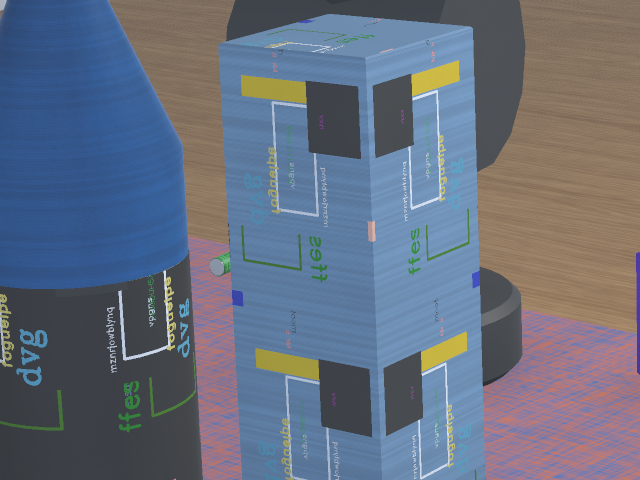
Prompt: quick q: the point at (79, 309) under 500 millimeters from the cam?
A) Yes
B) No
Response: B

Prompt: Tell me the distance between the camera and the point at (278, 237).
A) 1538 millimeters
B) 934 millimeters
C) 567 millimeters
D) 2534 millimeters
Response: B

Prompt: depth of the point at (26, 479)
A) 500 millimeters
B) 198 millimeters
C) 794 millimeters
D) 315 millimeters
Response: C

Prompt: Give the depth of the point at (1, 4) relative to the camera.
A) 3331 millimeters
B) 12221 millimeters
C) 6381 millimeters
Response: C

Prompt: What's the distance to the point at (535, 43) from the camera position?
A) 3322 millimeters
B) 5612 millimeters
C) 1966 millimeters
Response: B

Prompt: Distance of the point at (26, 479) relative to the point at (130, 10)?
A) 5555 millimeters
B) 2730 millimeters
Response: A

